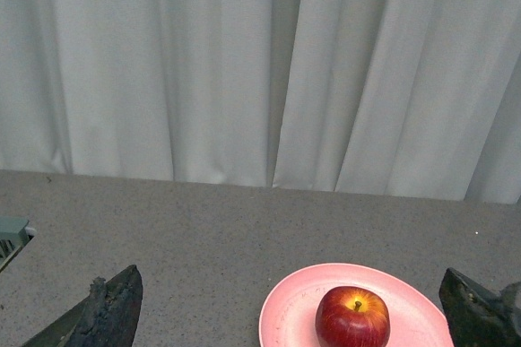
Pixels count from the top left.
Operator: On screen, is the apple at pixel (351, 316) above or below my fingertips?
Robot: The apple at pixel (351, 316) appears below the fingertips in the frame.
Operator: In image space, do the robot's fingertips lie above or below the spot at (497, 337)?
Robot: The robot's fingertips appear above the spot at (497, 337) in the image.
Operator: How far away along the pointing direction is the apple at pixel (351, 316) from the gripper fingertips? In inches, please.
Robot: 7.2 in forward.
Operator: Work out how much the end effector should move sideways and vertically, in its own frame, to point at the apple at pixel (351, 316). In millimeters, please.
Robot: The gripper should go 88 mm right and 203 mm down.
